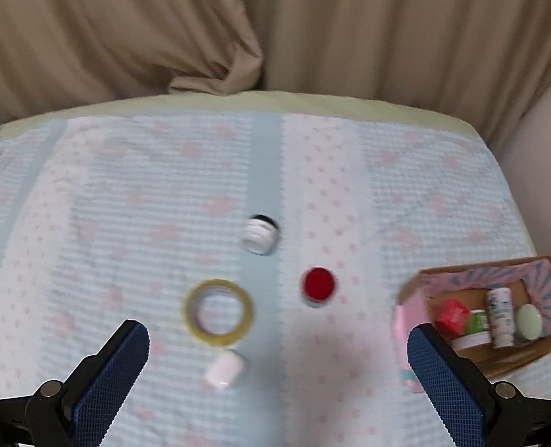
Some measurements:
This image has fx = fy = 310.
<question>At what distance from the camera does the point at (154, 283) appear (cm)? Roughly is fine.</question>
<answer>Approximately 47 centimetres</answer>
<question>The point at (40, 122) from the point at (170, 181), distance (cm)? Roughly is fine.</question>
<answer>Approximately 61 centimetres</answer>
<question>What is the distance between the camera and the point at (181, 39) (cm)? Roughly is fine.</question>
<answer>Approximately 63 centimetres</answer>
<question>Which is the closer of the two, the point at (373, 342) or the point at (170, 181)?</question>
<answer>The point at (373, 342)</answer>
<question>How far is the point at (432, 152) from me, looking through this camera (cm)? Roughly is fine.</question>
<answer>Approximately 67 centimetres</answer>
